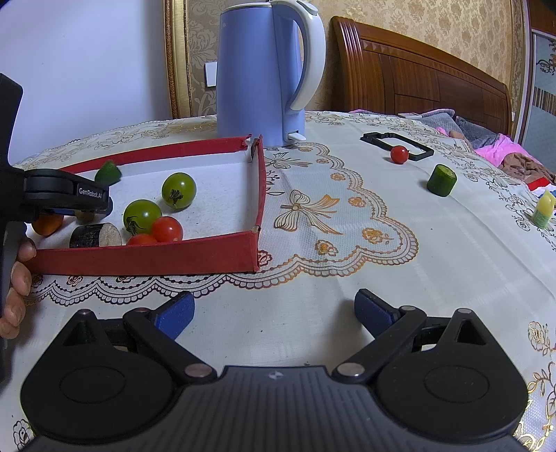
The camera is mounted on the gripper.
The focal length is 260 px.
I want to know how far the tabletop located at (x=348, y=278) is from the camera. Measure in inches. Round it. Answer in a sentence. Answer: The z-distance from the camera to the tabletop located at (x=348, y=278) is 7 in.
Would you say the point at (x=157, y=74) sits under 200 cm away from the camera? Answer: yes
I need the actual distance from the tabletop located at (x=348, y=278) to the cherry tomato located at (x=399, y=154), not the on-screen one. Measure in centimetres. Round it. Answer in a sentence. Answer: The cherry tomato located at (x=399, y=154) lies at a distance from the tabletop located at (x=348, y=278) of about 25 cm.
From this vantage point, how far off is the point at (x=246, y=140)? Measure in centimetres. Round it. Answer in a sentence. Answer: In this image, the depth of the point at (x=246, y=140) is roughly 30 cm.
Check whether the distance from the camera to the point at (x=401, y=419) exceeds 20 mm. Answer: yes
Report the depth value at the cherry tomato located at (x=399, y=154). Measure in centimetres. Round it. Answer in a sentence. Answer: The range from the camera to the cherry tomato located at (x=399, y=154) is 33 cm.
